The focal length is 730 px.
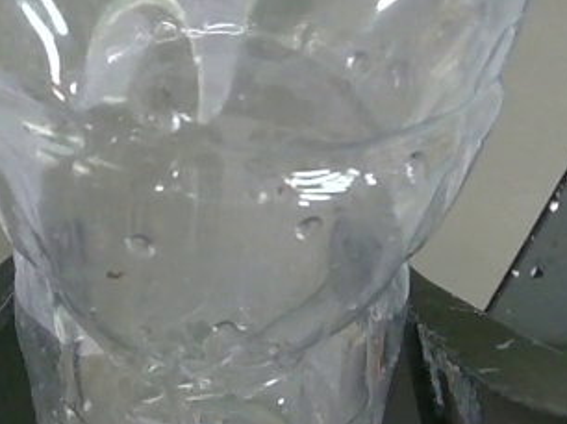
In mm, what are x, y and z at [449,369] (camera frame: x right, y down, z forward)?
(17, 17, 81)

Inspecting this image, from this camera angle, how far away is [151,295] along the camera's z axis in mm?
71

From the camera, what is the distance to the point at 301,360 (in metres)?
0.07

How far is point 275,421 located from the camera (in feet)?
0.24

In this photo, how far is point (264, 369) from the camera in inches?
2.86

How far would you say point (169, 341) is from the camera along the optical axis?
7.0 cm

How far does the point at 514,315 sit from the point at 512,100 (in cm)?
12.6

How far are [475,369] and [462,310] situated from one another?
0.071ft

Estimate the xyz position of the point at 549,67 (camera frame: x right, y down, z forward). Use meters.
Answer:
(0.146, -0.080, 0.410)

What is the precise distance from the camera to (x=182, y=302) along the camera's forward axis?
2.79 inches

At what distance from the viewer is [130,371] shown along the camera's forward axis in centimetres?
7.1

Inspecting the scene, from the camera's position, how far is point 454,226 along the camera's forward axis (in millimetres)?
440

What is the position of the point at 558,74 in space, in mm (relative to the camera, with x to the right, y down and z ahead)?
(150, -76, 411)

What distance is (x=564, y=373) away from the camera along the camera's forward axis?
8.1 cm
